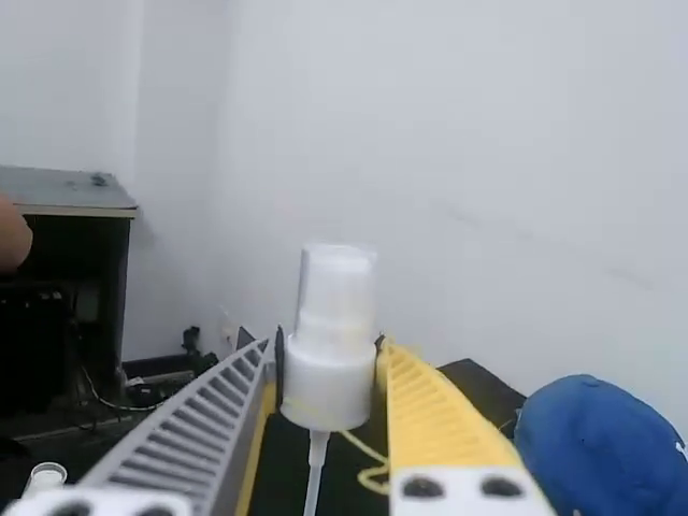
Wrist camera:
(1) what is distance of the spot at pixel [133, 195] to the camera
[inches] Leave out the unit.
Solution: 63.5
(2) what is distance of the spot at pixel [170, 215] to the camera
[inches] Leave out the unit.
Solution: 64.8
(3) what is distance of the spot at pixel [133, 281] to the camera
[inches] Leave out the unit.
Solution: 65.9
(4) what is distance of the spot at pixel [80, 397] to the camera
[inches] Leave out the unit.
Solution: 64.4
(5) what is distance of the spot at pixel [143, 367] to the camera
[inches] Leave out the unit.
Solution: 67.8
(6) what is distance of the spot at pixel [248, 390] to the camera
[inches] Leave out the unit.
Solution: 4.1
